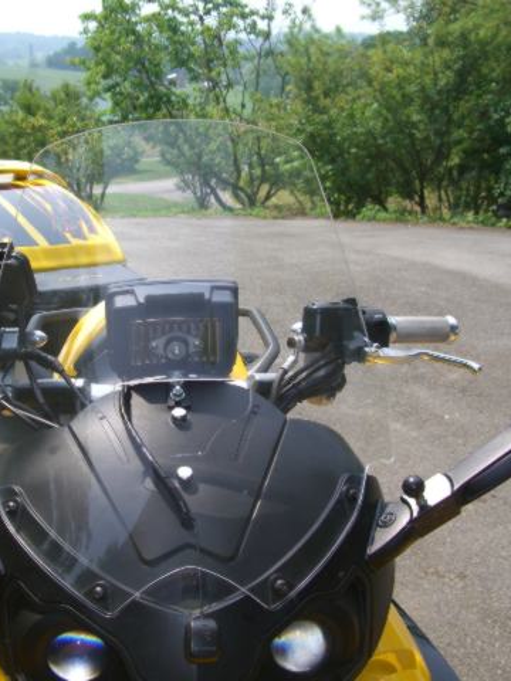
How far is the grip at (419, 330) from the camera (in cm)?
141.5
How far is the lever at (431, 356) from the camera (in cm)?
136.4
